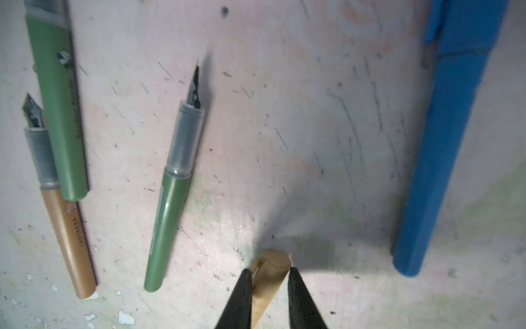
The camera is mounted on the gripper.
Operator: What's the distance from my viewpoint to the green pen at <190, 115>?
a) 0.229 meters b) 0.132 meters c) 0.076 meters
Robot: c
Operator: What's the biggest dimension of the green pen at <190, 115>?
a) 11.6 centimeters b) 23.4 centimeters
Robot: a
